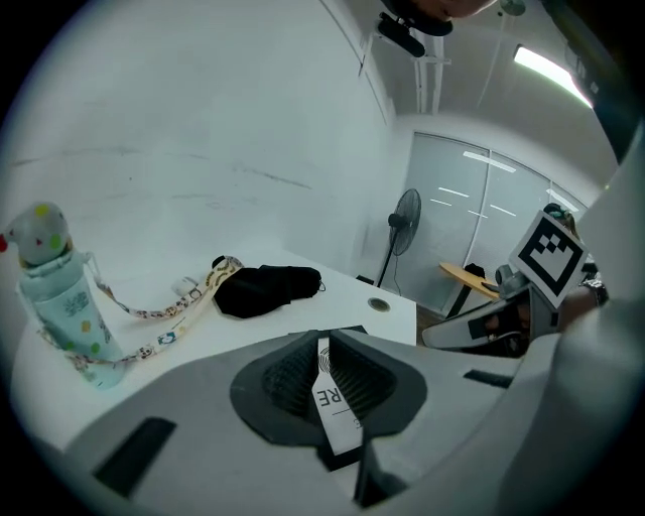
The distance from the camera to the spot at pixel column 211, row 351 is 0.182 metres.
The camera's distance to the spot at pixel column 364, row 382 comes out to 0.066 metres.
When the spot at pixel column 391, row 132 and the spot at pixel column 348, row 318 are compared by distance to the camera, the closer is the spot at pixel column 348, row 318.
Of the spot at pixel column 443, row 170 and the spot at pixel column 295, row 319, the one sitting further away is the spot at pixel column 443, row 170.
